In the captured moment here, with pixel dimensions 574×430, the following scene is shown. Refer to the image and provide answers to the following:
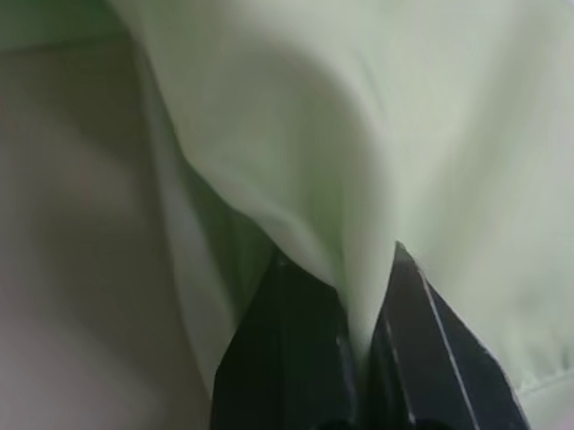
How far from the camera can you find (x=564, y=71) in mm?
126

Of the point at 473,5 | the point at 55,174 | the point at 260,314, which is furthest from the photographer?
the point at 473,5

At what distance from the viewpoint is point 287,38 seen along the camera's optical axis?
2.74 inches

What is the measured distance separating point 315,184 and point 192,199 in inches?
0.89

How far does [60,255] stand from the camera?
0.090 m

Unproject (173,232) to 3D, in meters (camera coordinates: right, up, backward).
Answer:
(-0.017, -0.003, -0.087)

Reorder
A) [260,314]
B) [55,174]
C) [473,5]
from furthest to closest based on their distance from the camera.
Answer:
1. [473,5]
2. [55,174]
3. [260,314]

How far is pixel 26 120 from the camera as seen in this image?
9.1 cm

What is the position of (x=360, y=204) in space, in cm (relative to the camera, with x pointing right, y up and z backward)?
(0.8, 0.1, -6.7)

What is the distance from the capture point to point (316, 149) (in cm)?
6.9

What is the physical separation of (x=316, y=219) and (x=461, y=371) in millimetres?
24

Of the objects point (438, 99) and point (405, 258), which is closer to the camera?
point (405, 258)

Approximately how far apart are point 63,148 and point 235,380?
5.1 cm

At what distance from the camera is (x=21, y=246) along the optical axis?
0.088 meters

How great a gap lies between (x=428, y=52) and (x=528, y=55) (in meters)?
0.027

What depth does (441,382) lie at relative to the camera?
0.062m

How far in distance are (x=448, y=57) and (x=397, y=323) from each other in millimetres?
68

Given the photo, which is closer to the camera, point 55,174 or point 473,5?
point 55,174

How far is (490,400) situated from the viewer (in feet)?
0.203

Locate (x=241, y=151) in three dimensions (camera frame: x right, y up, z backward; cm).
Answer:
(-0.6, 0.8, -7.2)

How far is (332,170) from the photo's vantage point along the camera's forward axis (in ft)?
0.224

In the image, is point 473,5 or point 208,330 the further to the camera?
point 473,5
